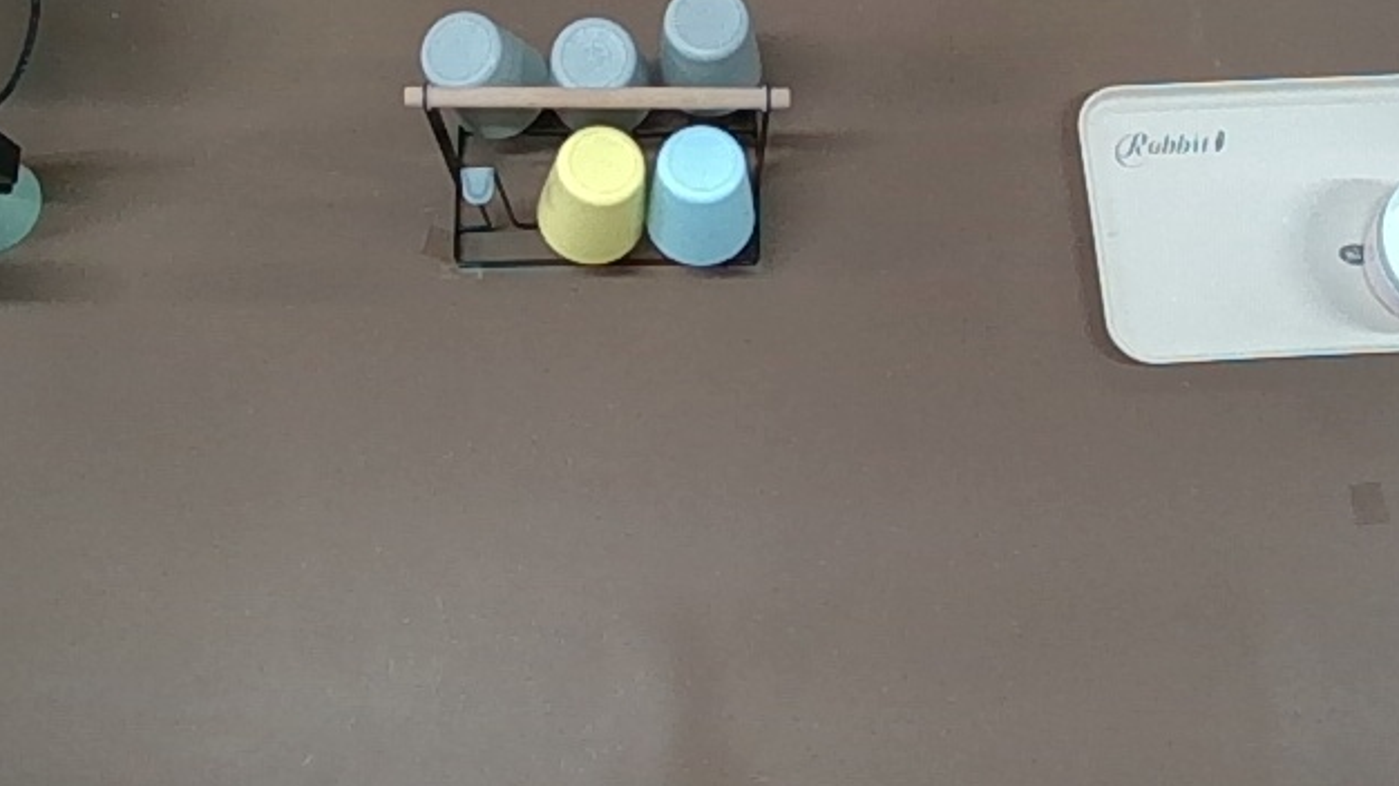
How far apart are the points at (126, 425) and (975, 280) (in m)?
0.639
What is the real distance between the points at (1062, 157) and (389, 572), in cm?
59.4
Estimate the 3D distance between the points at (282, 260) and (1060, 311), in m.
0.590
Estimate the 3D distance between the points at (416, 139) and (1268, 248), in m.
0.659
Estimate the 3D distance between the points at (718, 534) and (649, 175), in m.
0.271
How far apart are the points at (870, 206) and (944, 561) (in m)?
0.271
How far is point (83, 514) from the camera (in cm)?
104.4
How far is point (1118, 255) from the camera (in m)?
1.103
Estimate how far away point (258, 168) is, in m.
1.134
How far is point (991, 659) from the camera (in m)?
1.014
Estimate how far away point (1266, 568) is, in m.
1.030
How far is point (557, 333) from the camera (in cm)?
109.0
